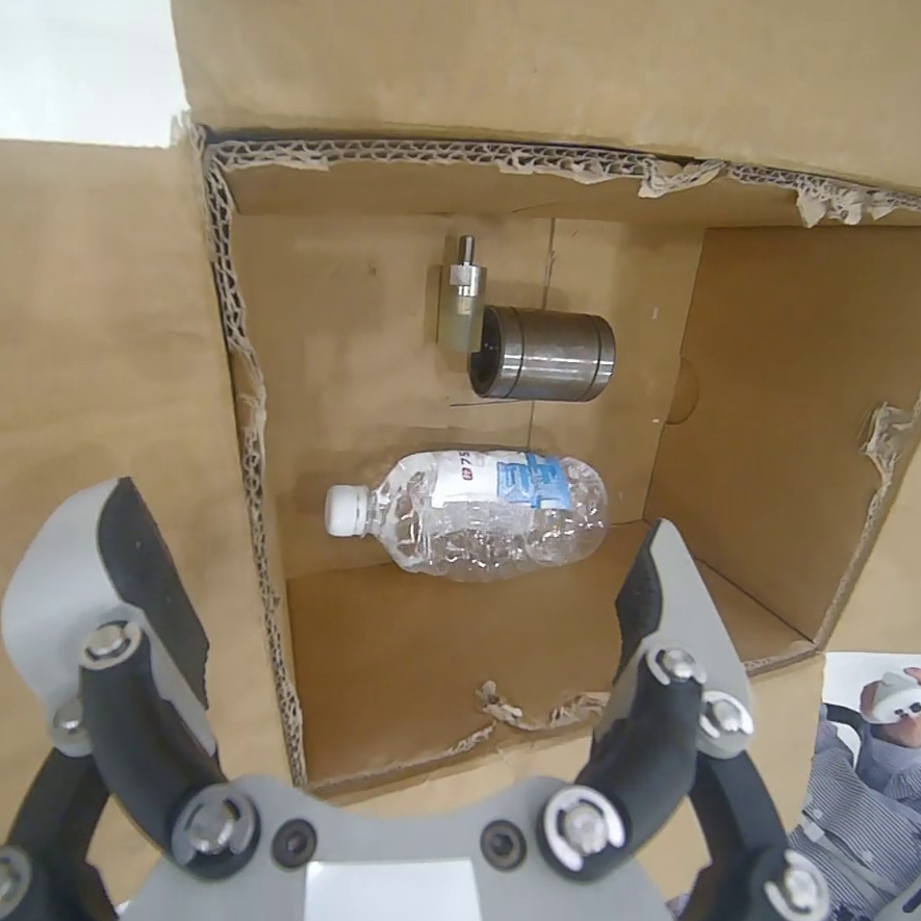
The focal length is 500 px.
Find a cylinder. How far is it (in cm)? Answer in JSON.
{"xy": [534, 354], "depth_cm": 27.0}
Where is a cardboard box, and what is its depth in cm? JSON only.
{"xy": [2, 331], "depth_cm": 10.3}
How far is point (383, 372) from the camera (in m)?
0.30
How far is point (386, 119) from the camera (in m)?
0.11
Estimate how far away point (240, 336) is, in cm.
12.8
